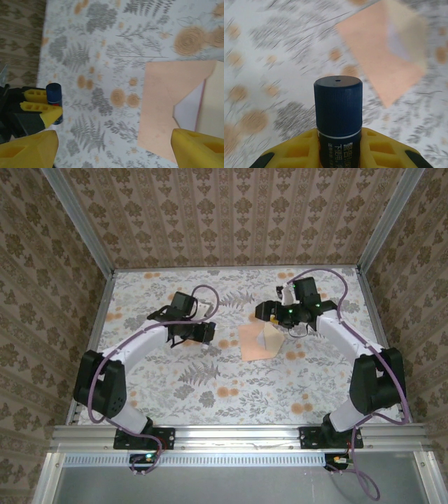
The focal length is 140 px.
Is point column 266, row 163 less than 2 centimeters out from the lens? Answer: no
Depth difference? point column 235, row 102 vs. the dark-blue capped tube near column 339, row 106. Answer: about 10.6 centimeters
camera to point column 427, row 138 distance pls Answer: about 26.3 centimeters
